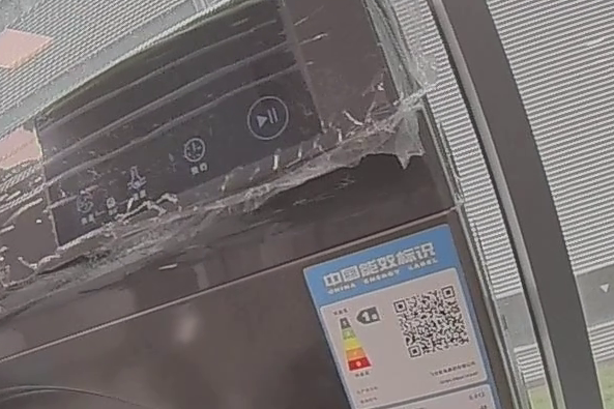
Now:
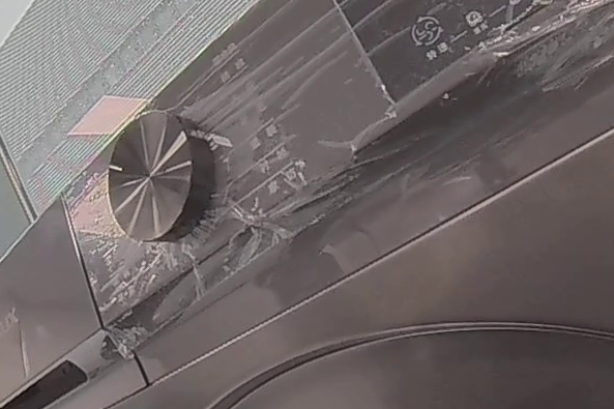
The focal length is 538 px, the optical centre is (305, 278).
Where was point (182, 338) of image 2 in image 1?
out of view
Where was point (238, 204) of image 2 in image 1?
out of view
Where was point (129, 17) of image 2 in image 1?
out of view
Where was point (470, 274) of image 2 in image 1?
[105, 365]
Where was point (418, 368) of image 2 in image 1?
out of view
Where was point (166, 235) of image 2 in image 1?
out of view
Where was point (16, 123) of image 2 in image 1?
out of view
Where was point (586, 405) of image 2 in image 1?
out of view
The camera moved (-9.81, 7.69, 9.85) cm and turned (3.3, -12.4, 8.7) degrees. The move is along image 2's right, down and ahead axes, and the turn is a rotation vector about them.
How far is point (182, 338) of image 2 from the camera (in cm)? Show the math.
Match in image 1: out of view, so can't triangulate
Estimated depth ≈ 26.3 cm
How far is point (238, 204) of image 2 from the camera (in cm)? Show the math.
Match in image 1: out of view, so can't triangulate
Estimated depth ≈ 22.4 cm
